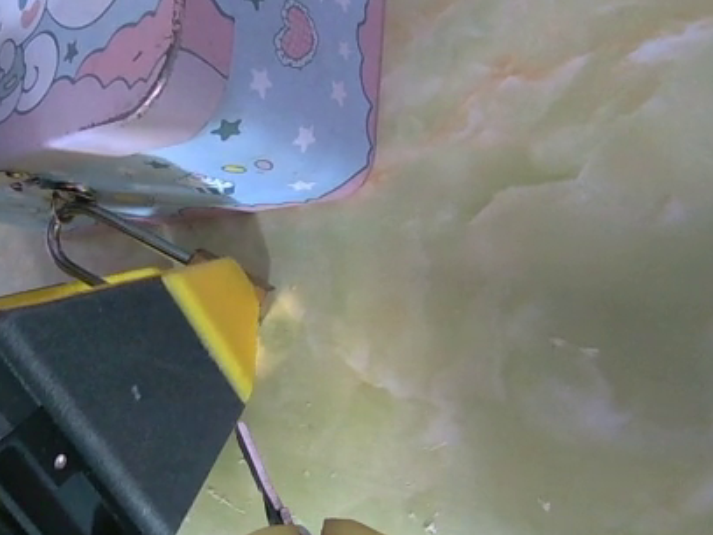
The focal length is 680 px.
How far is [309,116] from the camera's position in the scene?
167mm

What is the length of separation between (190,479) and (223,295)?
0.043m

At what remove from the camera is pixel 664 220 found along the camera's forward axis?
14.6cm

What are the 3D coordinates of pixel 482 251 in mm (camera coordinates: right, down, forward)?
(30, -4, 168)

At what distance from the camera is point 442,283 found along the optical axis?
17.3cm

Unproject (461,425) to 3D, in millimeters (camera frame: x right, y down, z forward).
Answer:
(25, 37, 163)

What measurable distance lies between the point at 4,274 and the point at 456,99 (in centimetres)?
23.1

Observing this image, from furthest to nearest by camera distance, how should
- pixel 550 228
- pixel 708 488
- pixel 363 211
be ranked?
pixel 363 211 > pixel 550 228 > pixel 708 488

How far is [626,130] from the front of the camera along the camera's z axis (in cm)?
15.4

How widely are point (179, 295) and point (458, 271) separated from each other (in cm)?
6.8

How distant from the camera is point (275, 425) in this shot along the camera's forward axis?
19.5 cm

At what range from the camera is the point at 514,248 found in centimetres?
16.4

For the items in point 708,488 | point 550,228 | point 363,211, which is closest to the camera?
point 708,488

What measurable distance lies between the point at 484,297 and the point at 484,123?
0.044 metres

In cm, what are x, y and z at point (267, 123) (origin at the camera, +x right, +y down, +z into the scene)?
(-2.1, -3.3, 15.8)

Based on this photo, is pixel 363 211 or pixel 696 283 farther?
pixel 363 211

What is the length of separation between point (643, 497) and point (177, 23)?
0.431ft

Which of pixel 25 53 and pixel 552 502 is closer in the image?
pixel 552 502

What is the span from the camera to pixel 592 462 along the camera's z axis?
0.145 m

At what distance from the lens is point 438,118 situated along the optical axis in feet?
0.598

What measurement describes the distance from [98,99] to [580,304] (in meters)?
0.113

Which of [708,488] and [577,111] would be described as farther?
[577,111]

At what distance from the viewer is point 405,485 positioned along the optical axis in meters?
0.169
